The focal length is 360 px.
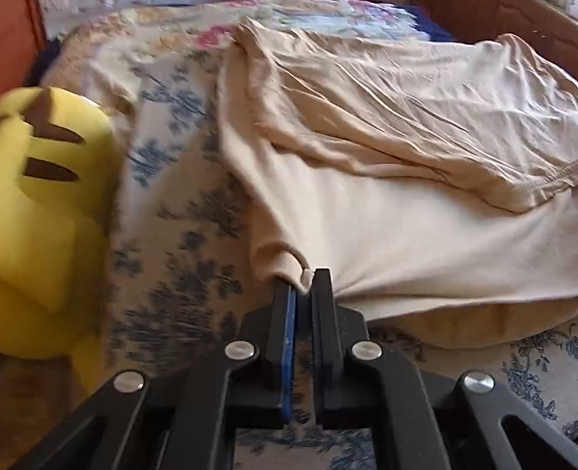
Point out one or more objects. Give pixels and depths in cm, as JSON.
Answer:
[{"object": "yellow plush toy", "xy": [23, 219], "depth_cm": 30.5}, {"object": "blue-flowered bedcover", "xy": [187, 266], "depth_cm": 21.6}, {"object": "beige shirt", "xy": [427, 172], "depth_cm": 26.2}]

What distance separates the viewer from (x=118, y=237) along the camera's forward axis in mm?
223

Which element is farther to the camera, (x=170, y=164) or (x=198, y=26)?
(x=198, y=26)

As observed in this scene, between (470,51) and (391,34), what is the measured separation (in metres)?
0.83

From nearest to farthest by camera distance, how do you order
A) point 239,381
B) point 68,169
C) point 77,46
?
point 239,381
point 68,169
point 77,46

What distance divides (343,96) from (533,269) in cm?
21.5

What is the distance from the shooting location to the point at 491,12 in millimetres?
1363

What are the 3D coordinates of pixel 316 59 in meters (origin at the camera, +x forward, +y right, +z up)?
(0.333, 0.027, 0.176)

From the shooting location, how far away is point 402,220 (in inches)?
9.14

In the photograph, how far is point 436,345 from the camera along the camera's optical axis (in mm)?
189

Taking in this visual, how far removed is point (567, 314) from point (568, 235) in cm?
8.1

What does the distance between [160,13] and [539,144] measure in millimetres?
1321

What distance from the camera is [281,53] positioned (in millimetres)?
346

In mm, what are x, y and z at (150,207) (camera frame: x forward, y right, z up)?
(240, -98, 17)

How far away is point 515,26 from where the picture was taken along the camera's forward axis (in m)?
1.26

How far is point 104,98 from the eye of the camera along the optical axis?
728 millimetres

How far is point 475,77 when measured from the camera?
1.243ft

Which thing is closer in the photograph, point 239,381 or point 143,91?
point 239,381
